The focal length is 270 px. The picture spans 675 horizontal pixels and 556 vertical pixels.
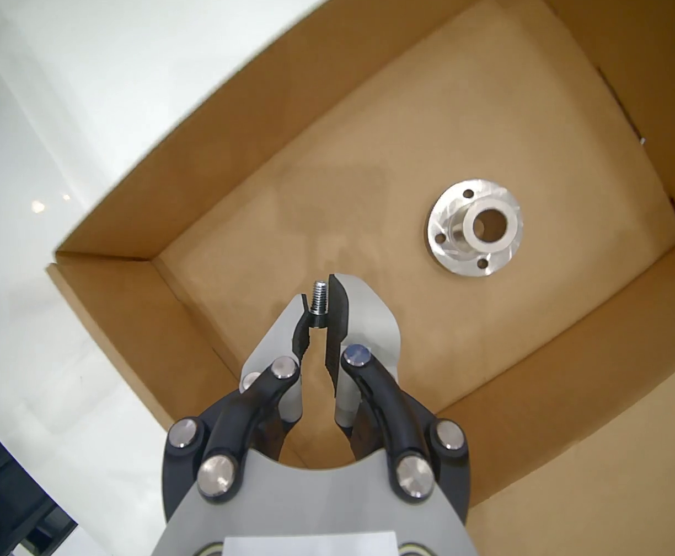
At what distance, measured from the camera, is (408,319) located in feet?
0.516

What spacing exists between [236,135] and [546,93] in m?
0.171

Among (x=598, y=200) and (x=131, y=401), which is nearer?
(x=598, y=200)

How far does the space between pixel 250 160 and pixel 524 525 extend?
0.679ft

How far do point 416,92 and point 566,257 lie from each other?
0.126m

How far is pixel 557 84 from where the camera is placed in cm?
14.1

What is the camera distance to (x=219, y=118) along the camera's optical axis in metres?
0.105

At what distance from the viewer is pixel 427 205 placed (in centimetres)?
15.3

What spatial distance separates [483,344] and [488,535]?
8.7cm

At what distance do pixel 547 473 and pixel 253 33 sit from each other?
27.0 cm

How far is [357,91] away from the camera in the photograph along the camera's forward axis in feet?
0.489

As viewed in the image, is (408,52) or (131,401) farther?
(131,401)

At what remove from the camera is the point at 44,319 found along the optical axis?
0.599 feet

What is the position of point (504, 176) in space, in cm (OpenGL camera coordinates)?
(9.4, 5.7, -14.8)

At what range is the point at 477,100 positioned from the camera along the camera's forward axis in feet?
0.479

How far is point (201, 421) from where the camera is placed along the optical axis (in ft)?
0.231

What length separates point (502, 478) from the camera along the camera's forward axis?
10.7 centimetres

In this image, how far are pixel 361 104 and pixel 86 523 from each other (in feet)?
1.302

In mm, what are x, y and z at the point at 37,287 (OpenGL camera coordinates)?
(-229, -8, -181)

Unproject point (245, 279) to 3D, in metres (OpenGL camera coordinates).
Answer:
(-0.059, -0.002, -0.167)
